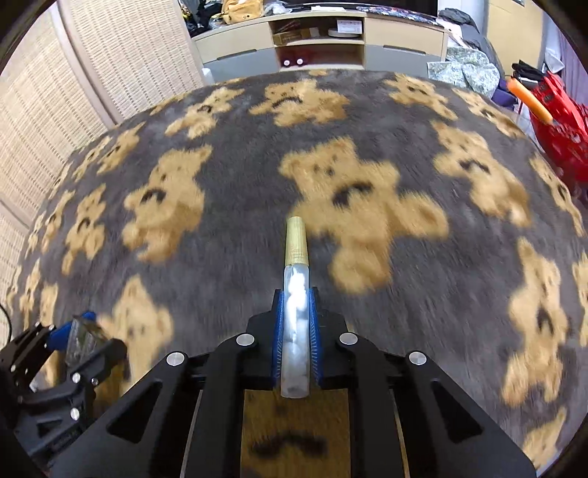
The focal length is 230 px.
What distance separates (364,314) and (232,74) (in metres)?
1.504

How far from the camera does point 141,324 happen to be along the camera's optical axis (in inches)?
4.95

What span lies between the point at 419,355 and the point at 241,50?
1495 mm

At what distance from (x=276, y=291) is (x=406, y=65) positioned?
1447mm

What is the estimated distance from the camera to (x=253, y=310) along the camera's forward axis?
0.402ft

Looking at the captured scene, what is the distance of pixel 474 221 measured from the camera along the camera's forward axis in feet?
0.413

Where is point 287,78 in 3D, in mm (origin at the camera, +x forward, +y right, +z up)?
(274, -8, 244)

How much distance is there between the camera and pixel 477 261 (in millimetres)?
112

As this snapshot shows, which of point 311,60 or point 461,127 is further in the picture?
point 311,60

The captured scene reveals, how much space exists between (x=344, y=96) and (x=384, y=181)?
0.486 ft

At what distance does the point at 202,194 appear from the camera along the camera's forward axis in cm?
17.4

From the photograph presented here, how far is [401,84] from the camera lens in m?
0.239

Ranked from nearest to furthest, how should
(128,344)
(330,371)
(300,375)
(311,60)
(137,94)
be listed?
(330,371)
(300,375)
(128,344)
(137,94)
(311,60)

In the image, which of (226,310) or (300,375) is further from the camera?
(226,310)

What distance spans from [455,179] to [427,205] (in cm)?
4.7

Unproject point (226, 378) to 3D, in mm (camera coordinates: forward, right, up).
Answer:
(58, -21, -42)

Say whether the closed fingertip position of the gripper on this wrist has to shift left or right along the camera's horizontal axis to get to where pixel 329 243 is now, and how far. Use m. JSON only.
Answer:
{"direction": "right", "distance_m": 0.021}

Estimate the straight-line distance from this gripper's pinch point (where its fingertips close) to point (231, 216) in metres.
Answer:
0.077

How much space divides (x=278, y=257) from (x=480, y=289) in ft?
0.434

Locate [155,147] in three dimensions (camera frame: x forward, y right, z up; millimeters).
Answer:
(238, -181, 124)

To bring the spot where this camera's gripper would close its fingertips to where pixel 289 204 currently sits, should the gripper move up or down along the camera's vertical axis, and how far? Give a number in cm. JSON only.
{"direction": "up", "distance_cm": 6.2}

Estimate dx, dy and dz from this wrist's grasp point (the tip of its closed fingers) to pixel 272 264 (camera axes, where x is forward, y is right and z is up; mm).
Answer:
(6, -14, 23)

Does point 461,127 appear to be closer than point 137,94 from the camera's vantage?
Yes

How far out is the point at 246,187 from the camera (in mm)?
169

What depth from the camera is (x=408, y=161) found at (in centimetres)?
16.1

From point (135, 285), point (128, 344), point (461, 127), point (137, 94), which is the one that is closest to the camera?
point (128, 344)

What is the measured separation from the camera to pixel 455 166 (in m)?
0.153
